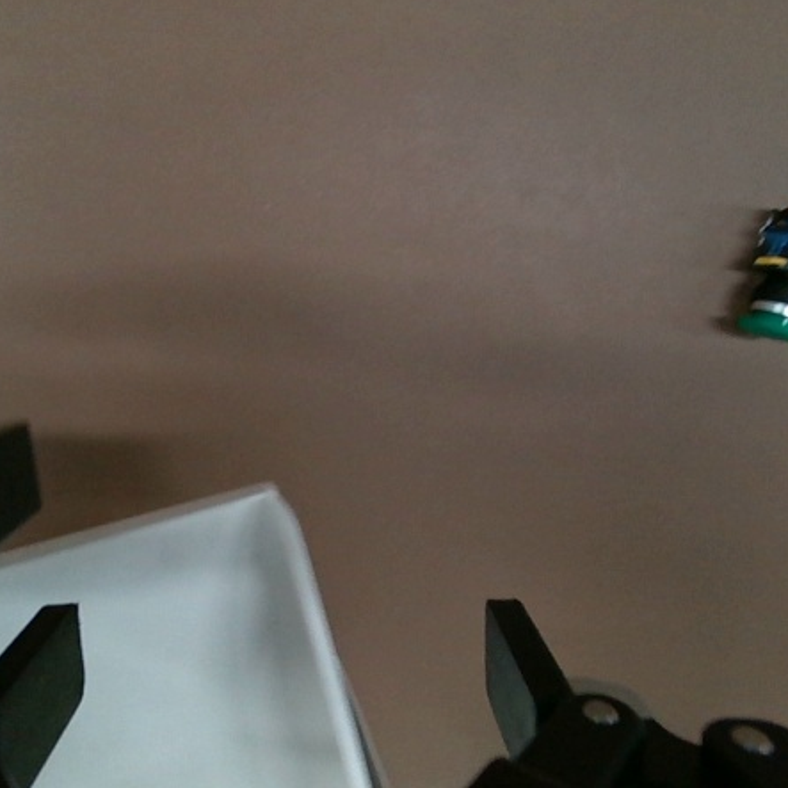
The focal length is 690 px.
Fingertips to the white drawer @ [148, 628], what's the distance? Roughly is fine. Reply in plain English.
The white drawer @ [148, 628] is located 11 centimetres from the end effector's fingertips.
